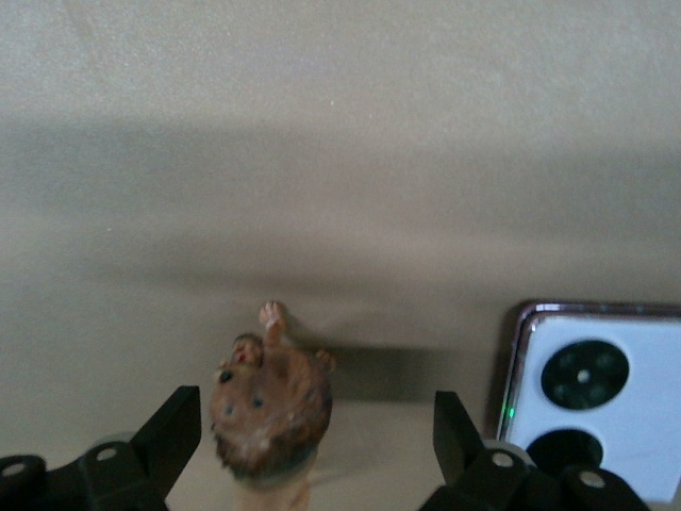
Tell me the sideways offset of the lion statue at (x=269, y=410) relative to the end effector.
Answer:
11 mm to the left.
